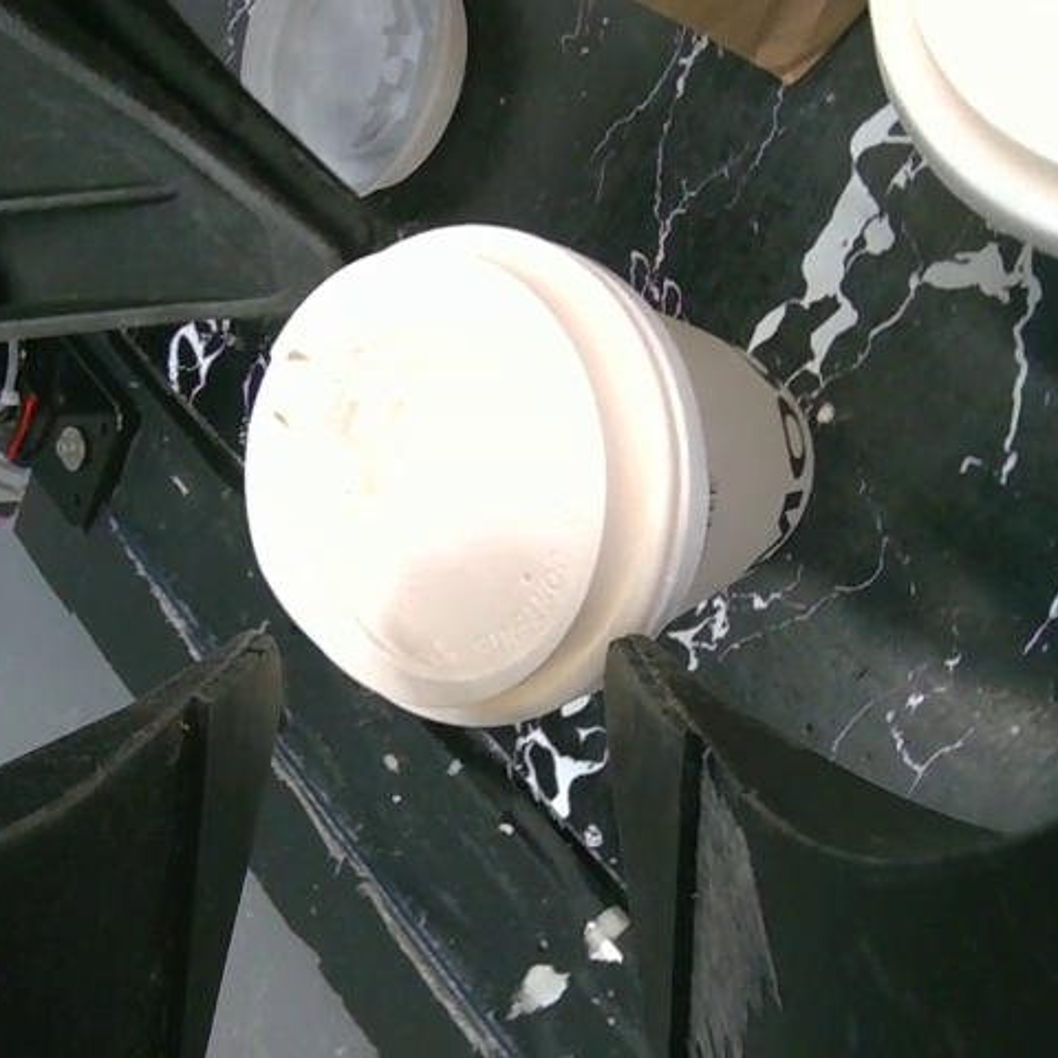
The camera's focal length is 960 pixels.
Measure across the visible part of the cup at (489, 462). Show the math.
Real size ≈ 8.6 cm
Edge pixels: (292, 614), (675, 320)
Size in pixels = √((675 - 292)² + (614 - 320)²) = 483 px
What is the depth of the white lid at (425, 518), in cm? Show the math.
Real size ≈ 7.7 cm
Edge pixels: (425, 256), (425, 710)
Size in pixels = 710 - 256 = 454 px
Distance from the camera = focal length × real size / size in pixels = 960 × 7.7 / 454 = 16.3 cm
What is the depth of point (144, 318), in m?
0.182
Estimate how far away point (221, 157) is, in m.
0.170
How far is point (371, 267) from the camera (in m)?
0.162
